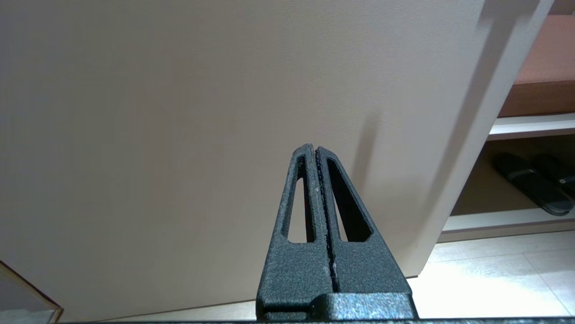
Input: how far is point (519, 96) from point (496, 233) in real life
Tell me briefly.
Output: ~48.0 cm
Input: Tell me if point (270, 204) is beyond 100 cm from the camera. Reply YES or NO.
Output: NO
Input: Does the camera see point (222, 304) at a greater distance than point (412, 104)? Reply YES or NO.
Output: YES
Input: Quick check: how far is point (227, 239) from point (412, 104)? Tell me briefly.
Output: I get 43.9 cm.
